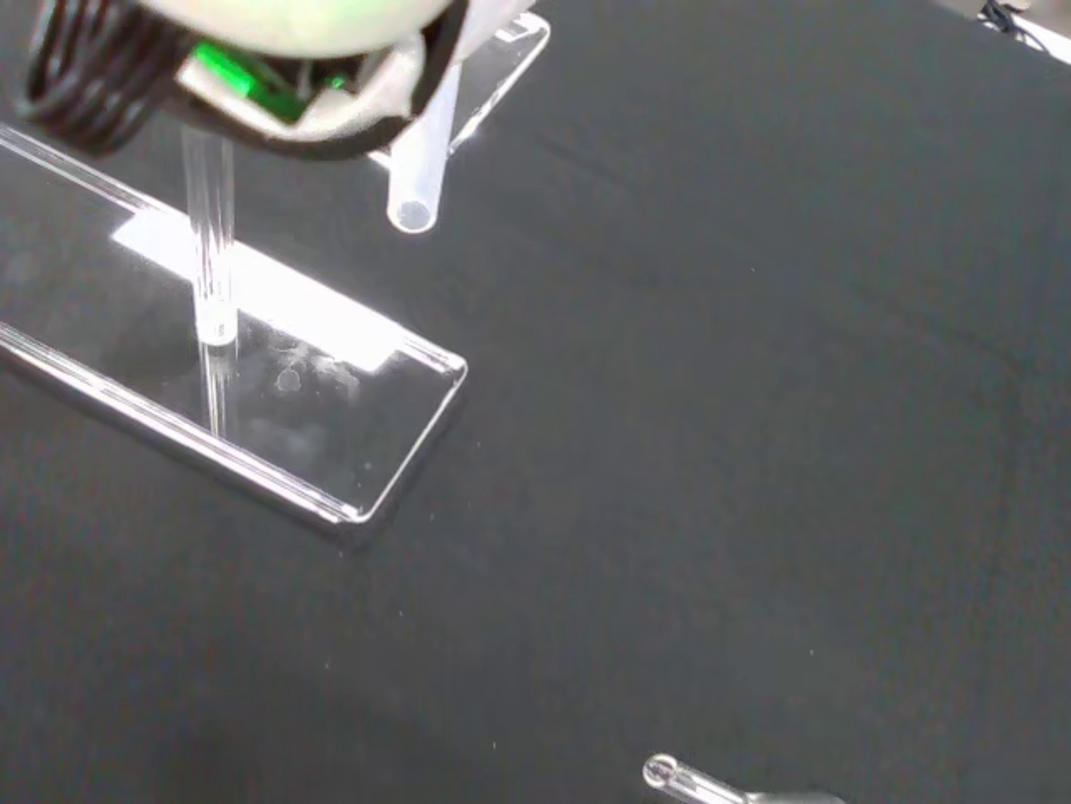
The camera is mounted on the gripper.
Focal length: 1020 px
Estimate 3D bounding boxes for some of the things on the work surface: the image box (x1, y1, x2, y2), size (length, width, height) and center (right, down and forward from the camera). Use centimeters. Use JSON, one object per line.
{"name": "clear glass tube", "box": [182, 126, 238, 347], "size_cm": [1.6, 1.0, 11.2], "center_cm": [-12.5, -5.6, 39.9]}

